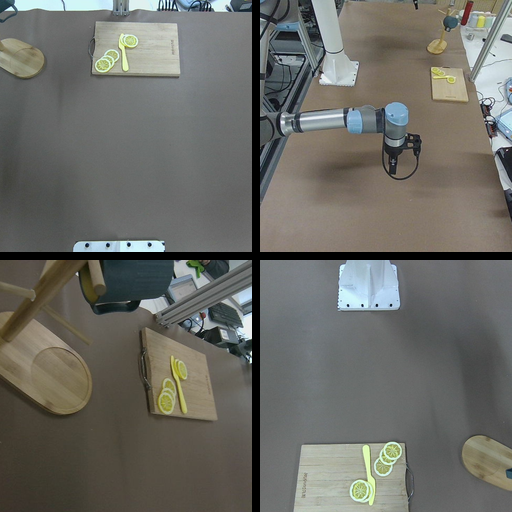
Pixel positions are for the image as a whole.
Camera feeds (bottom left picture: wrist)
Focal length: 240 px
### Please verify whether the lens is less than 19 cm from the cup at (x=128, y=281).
No

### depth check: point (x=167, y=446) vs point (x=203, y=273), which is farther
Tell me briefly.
My answer is point (x=203, y=273).

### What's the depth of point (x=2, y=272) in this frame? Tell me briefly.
Around 42.9 cm.

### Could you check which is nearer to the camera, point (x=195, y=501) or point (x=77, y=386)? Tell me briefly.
That would be point (x=77, y=386).

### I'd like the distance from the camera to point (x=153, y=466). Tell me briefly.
That's 57.4 cm.

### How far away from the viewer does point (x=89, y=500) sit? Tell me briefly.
Its depth is about 43.4 cm.

